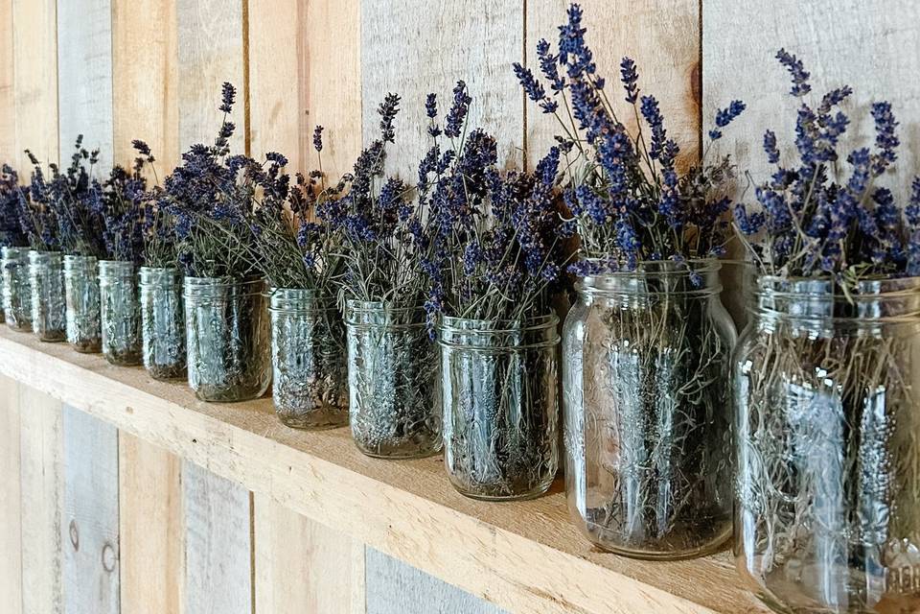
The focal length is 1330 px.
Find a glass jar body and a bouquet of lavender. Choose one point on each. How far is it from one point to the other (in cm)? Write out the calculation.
Glass jar body: at (649, 412), depth ~ 75.0 cm
Bouquet of lavender: at (641, 315), depth ~ 75.7 cm
Gap across the image ~ 5.4 cm
Depth gap = 75.7 - 75.0 = 0.7 cm
Straight-line distance = sqrt(gap across the image**2 + depth gap**2) = sqrt(5.4**2 + 0.7**2) = 5.4 cm
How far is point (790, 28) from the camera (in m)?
0.772
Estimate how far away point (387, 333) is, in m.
0.928
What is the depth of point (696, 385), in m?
0.754
